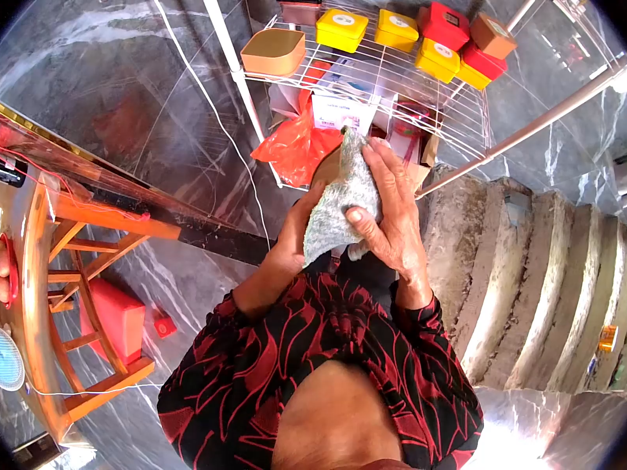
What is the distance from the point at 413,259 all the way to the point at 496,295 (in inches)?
41.62

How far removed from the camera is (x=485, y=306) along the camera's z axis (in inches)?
36.14

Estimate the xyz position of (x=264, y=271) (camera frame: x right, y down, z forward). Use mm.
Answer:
(-71, 52, 340)

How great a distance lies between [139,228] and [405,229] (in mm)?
967

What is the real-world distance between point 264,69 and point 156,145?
278 mm

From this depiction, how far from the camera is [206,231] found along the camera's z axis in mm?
1175

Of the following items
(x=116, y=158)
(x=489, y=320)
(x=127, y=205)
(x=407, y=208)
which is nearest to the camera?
(x=407, y=208)

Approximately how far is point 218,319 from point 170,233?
97.2 centimetres

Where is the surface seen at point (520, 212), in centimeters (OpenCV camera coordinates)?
(114.0, -12.3, 95.8)

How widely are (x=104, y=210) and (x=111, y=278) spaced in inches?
34.14

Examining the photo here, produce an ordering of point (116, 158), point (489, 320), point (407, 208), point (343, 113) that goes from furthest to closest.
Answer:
1. point (489, 320)
2. point (343, 113)
3. point (116, 158)
4. point (407, 208)

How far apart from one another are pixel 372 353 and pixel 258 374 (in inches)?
5.31

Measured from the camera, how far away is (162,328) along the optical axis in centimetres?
105.6

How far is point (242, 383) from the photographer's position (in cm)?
19.5

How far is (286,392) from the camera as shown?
18.6 cm

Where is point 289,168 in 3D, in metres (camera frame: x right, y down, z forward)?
(-0.052, -0.146, 0.516)

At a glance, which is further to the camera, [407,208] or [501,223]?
[501,223]

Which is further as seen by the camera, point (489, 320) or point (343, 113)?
point (489, 320)

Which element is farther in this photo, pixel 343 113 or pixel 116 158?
pixel 343 113

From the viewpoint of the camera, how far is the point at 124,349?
3.058ft

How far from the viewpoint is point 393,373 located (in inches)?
9.10

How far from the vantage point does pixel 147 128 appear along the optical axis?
36.8 cm

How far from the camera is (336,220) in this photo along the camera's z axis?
0.264 metres
